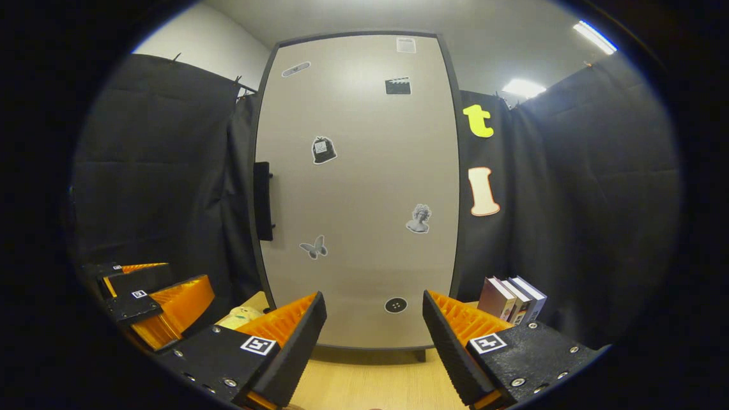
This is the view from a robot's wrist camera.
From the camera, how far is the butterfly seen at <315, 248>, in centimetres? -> around 34.1 centimetres
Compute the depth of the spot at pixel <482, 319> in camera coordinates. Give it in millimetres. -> around 87 millimetres
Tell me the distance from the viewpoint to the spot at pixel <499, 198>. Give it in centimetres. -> around 90.2 centimetres
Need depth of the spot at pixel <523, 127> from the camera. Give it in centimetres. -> around 81.9 centimetres
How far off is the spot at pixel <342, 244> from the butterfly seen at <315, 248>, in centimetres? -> around 4.9 centimetres
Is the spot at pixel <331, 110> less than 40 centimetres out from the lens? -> yes
